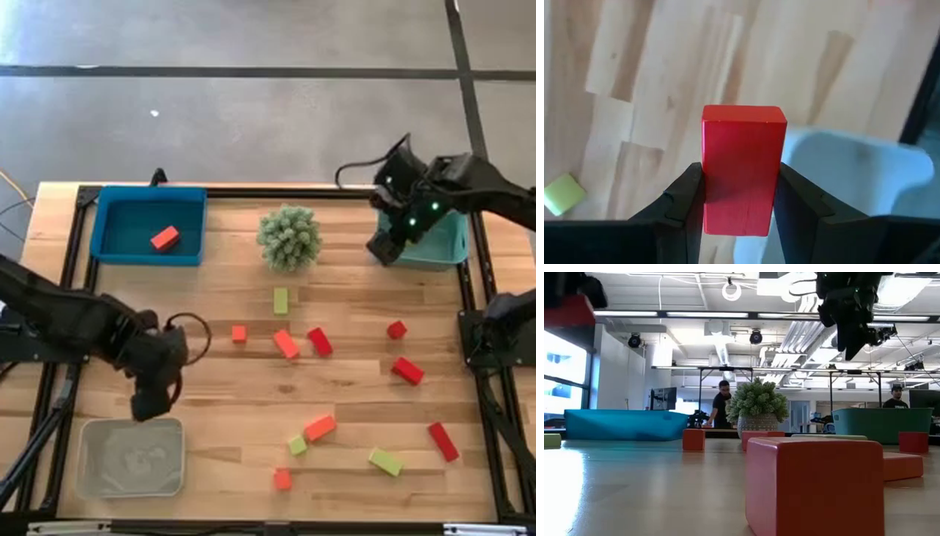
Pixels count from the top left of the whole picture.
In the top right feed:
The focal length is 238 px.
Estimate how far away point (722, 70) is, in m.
0.246
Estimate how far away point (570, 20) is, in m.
0.218
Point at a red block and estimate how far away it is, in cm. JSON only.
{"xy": [745, 172], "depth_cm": 9.3}
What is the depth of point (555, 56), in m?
0.221
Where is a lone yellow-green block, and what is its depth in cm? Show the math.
Location: (561, 194)
Edges: (551, 181), (571, 207)
Size in the image = sqrt((571 - 551)^2 + (207 - 181)^2) = 33 px
Physical size ≈ 3.2 cm
Depth = focal length * physical size / size in the image = 238 * 3.2 / 33 = 23.1 cm
